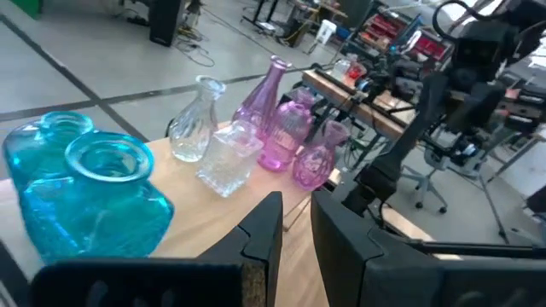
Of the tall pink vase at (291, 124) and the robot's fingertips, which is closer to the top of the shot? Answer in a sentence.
The tall pink vase at (291, 124) is nearer the top of the shot than the robot's fingertips.
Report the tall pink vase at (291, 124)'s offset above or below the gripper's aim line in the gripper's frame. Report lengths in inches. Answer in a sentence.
The up/down offset of the tall pink vase at (291, 124) from the tool axis, in the tool frame, is 1.5 in down.
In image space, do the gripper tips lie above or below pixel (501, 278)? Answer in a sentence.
In the picture, the gripper tips are above pixel (501, 278).
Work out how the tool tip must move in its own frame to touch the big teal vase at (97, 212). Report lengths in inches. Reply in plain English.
To get to the big teal vase at (97, 212): 4.4 in to the left, 1.1 in down and 1.5 in forward.
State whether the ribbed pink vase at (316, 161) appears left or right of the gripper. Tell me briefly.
Confirmed: right.
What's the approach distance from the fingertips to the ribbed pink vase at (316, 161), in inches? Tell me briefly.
Around 11.6 in to go.
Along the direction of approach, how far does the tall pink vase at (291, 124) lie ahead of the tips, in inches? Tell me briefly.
11.8 in ahead.
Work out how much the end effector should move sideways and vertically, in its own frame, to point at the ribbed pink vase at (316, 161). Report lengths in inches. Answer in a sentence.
To line the gripper up with the ribbed pink vase at (316, 161) in its own frame, it should move 2.0 in to the right and 3.8 in down.
